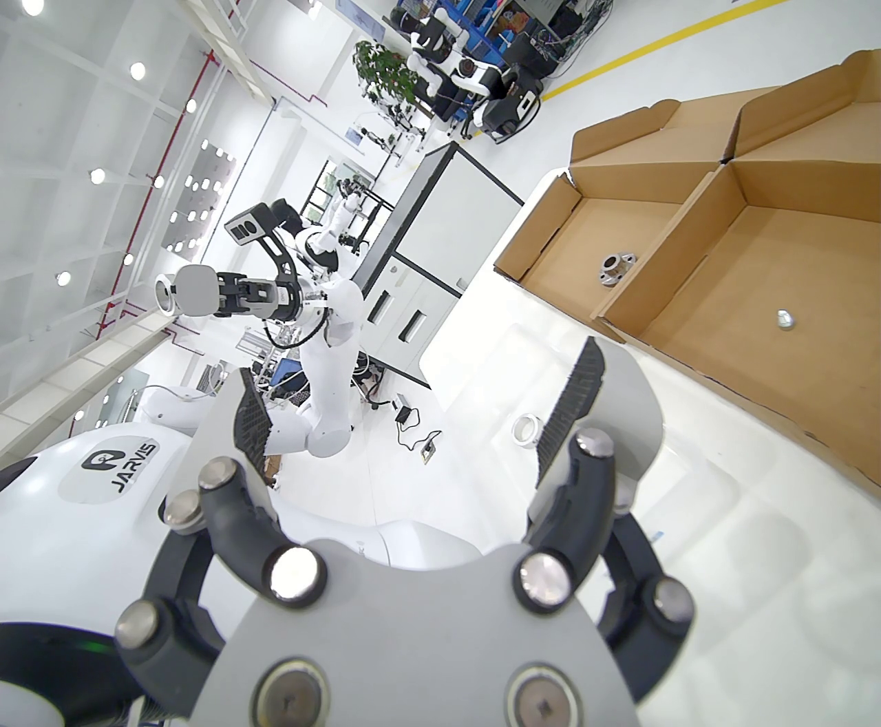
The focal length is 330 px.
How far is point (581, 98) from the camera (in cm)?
231.4
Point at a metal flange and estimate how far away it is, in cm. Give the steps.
Pixel: (616, 266)
Endpoints: (601, 283), (625, 254)
Apparent size = sqrt((625 - 601)^2 + (283 - 254)^2) = 38 px
Physical size: about 5.0 cm
Depth = focal length * physical size / apparent size = 330 * 5.0 / 38 = 43.4 cm
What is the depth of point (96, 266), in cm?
415.2
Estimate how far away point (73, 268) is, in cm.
377.9
